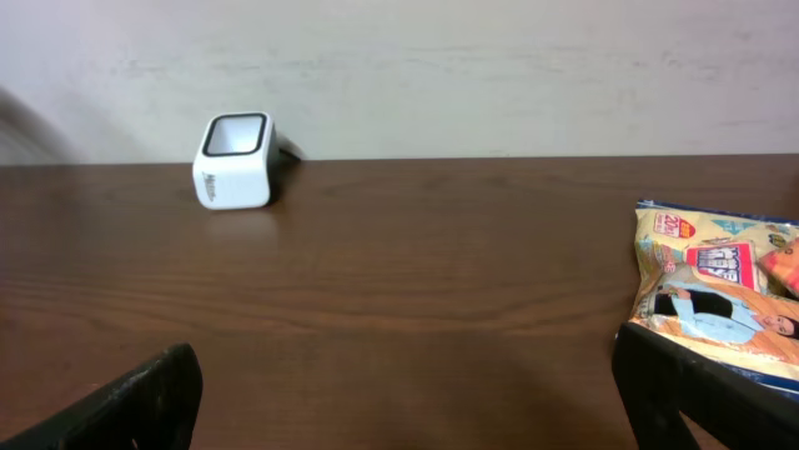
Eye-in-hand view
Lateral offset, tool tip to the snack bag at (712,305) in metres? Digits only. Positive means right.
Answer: 0.212
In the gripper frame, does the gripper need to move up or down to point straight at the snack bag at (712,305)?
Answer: down
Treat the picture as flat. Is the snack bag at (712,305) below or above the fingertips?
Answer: Above.
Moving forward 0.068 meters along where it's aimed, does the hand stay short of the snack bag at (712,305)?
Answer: Yes.
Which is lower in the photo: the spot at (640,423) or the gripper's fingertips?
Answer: The spot at (640,423).
